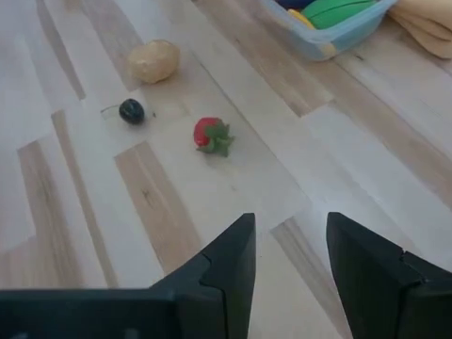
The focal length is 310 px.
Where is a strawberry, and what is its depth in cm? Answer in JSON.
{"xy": [212, 137], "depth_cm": 27.8}
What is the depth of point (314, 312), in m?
0.223
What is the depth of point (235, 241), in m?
0.081
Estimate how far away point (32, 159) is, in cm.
31.7
